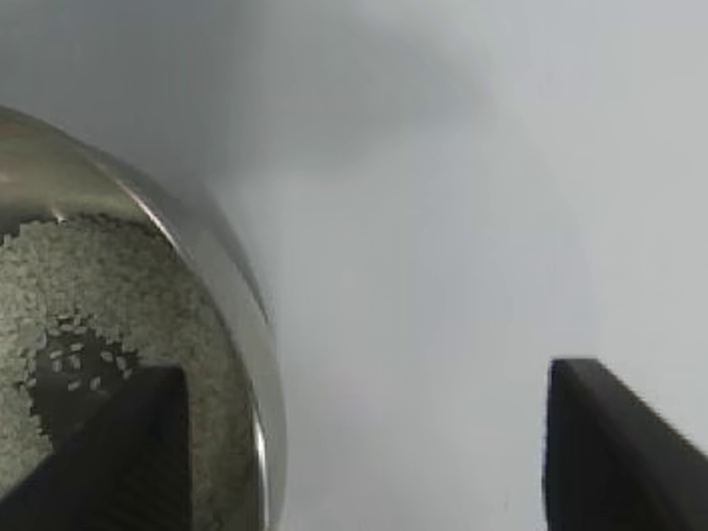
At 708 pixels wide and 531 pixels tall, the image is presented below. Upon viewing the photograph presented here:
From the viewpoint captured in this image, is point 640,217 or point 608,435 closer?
point 608,435

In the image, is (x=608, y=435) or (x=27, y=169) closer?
(x=608, y=435)

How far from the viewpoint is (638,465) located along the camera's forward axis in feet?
0.308

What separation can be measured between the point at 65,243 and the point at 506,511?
16.7cm

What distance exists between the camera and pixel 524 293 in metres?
0.324

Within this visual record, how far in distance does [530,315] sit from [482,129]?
0.198 feet

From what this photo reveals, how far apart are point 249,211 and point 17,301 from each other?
84mm

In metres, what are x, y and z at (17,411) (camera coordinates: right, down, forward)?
(-0.112, 0.048, 0.350)

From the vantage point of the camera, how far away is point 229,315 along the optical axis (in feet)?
0.876

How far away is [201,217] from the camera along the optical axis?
34.4 centimetres

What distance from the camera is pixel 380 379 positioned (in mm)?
335

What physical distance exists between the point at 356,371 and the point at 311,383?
1.5 cm

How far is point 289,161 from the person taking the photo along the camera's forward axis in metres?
0.337

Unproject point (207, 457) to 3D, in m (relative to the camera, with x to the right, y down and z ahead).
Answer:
(-0.047, 0.062, 0.339)

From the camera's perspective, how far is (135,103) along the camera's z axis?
0.347 metres

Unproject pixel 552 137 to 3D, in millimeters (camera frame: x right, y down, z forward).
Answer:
(62, -40, 319)

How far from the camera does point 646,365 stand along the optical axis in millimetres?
318

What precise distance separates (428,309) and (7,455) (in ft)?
0.486

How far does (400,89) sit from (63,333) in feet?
0.457

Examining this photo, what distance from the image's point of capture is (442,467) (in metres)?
0.333

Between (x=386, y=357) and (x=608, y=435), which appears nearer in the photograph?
(x=608, y=435)
